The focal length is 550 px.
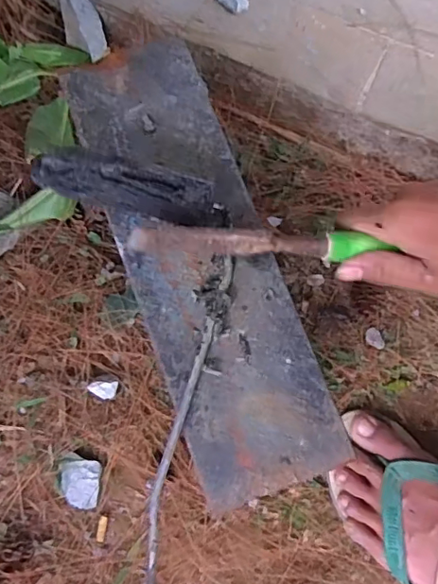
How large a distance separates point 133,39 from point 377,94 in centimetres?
27.3

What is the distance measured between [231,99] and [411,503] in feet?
1.495

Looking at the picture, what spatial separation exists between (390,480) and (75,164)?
0.379 m

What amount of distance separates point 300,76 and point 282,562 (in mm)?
483

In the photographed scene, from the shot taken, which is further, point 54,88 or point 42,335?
point 54,88

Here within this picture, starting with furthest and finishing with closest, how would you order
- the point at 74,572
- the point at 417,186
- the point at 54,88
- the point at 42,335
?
the point at 54,88 > the point at 42,335 > the point at 74,572 > the point at 417,186

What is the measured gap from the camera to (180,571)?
0.505 m

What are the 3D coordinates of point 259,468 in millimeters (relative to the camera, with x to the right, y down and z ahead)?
(26, 113, 348)

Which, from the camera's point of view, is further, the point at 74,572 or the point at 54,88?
the point at 54,88

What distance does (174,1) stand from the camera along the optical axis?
61.4cm

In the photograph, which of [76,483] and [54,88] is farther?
[54,88]

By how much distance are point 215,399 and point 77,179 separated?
6.37 inches

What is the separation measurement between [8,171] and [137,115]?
240 millimetres

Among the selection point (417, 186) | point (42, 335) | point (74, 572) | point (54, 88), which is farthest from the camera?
point (54, 88)

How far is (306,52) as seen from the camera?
586 millimetres

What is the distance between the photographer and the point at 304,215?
0.600 meters

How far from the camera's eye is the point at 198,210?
366 mm

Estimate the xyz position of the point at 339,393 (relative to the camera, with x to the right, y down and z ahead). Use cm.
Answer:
(12.2, 10.3, 55.4)

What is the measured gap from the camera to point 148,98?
0.418m

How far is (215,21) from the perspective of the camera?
0.604 metres

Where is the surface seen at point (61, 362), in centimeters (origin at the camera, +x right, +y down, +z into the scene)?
(-15.8, 7.1, 54.7)

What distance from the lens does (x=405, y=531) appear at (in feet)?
1.574

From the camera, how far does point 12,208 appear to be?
1.891ft
